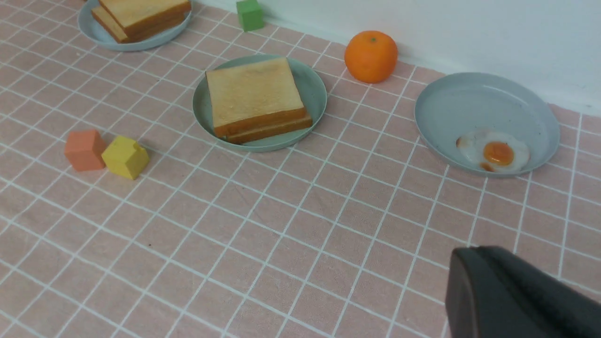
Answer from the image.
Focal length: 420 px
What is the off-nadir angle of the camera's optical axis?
39°

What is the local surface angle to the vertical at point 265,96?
89°

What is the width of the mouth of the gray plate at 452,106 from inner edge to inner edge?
7 inches

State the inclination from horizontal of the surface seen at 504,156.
7°

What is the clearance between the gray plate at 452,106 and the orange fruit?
2 inches

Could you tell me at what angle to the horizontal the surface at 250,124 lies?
86°

